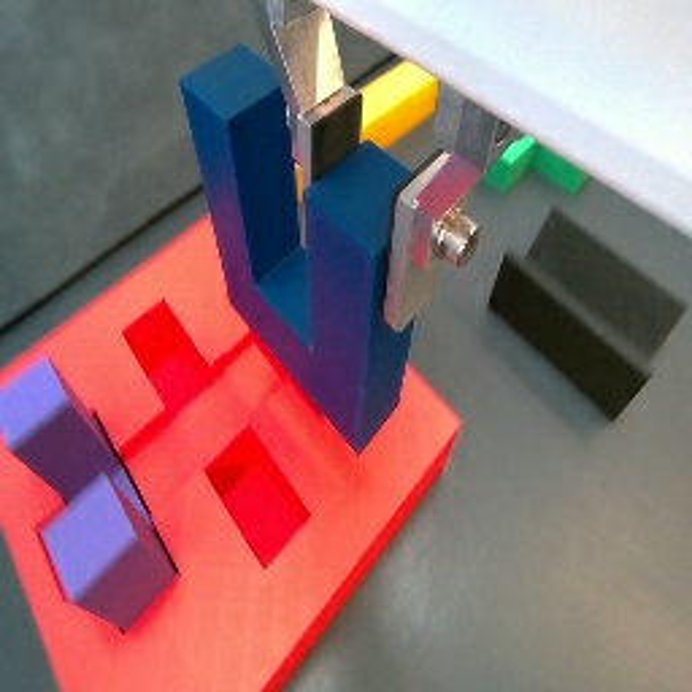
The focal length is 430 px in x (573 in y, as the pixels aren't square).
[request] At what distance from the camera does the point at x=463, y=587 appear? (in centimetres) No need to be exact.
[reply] 27 centimetres
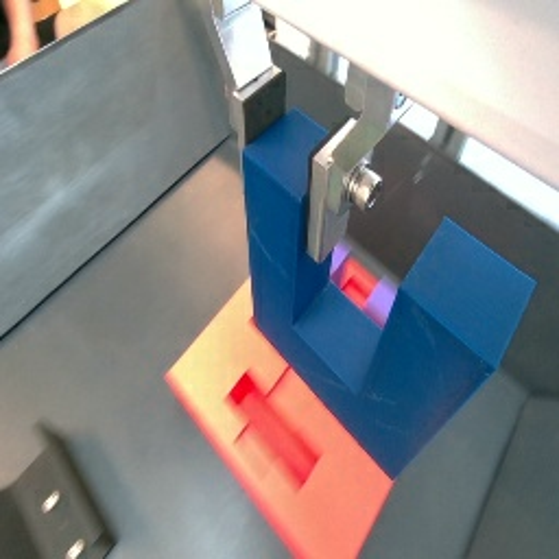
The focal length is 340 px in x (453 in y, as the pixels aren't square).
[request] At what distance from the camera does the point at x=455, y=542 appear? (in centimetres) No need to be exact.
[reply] 35 centimetres
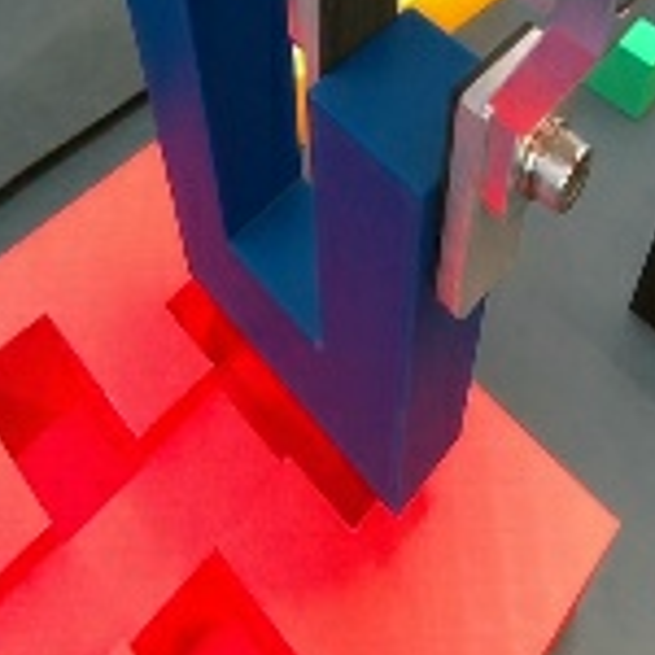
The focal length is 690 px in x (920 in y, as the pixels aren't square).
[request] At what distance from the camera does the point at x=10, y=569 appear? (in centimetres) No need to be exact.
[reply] 22 centimetres
